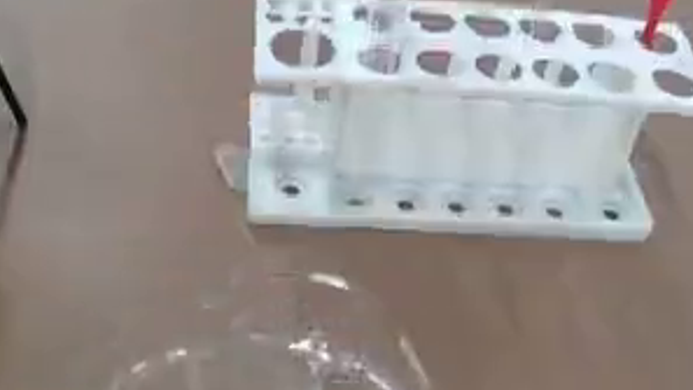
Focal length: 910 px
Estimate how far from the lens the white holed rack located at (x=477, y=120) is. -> 46.3 cm
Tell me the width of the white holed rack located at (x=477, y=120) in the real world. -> 11.8 cm
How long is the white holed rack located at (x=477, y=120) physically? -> 21.4 cm
